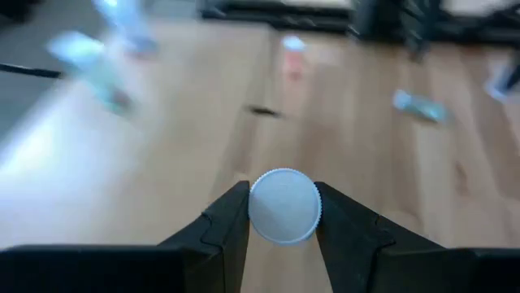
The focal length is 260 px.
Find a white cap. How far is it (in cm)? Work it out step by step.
Position in the image: (284, 195)
Edge pixels: (285, 168), (285, 244)
Apparent size = 244 − 168 = 76 px
Real size ≈ 2.5 cm
Depth = focal length × real size ÷ apparent size = 260 × 2.5 ÷ 76 = 8.6 cm
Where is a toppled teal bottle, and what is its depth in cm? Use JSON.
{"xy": [416, 105], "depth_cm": 39.7}
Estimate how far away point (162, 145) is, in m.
0.223
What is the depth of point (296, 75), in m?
0.467
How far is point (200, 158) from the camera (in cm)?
21.4
